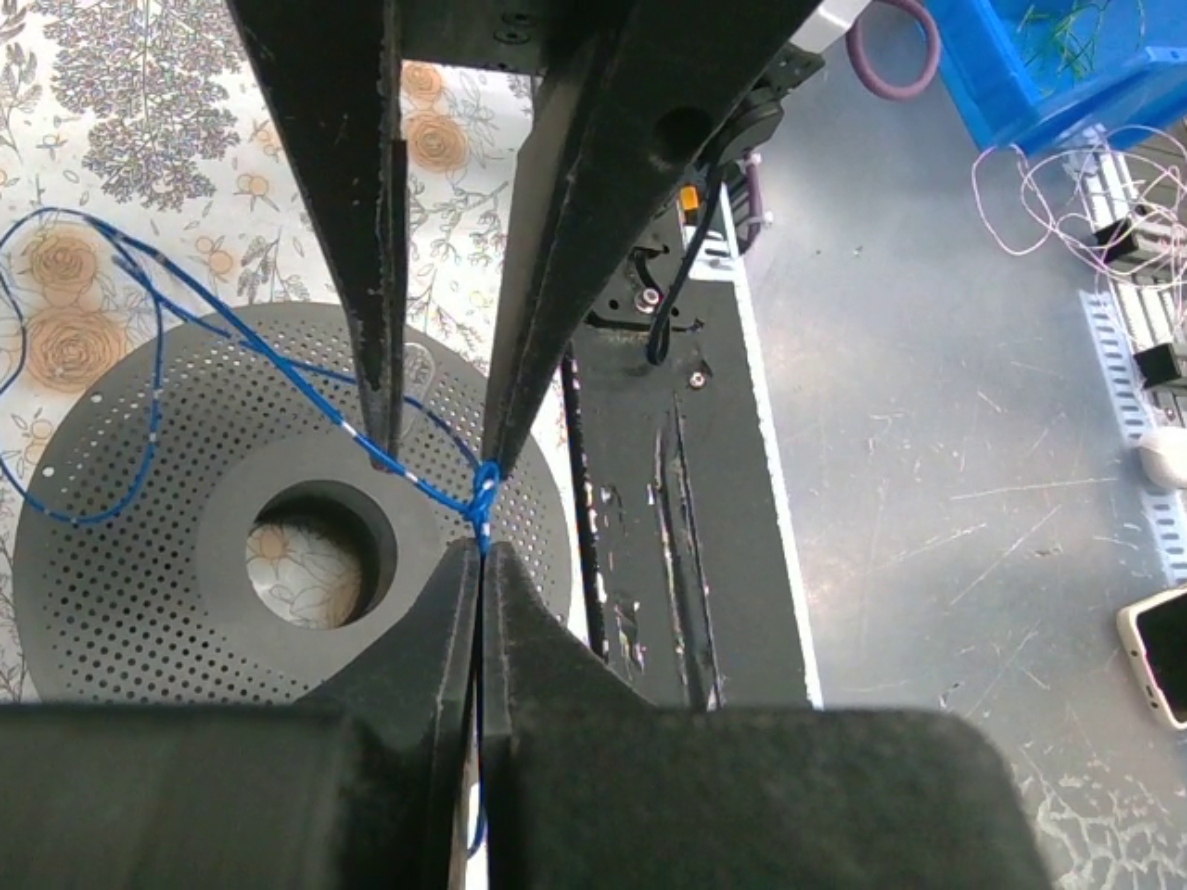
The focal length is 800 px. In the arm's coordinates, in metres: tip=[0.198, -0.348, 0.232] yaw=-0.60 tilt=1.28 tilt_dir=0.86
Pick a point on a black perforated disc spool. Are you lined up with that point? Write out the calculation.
Black perforated disc spool: at (145, 620)
Going straight down, the gripper lands at: (311, 676)
Offset right in the picture ≈ -0.065 m
Offset up in the picture ≈ 0.009 m
Picture right, in the arm's axes = (cos(yaw), sin(yaw)) = (cos(-0.60), sin(-0.60)) = (0.825, -0.565)
Picture up, in the arm's axes = (-sin(yaw), cos(yaw)) = (0.565, 0.825)
Move = offset right × picture right + offset up × picture up = -0.065 × (0.825, -0.565) + 0.009 × (0.565, 0.825) = (-0.049, 0.044) m
New position = tip + move = (0.198, -0.348) + (-0.049, 0.044) = (0.149, -0.304) m
Distance to move = √((-0.049)² + 0.044²) = 0.066 m
Lined up (within 0.02 m)? 0.066 ≥ 0.02, so no
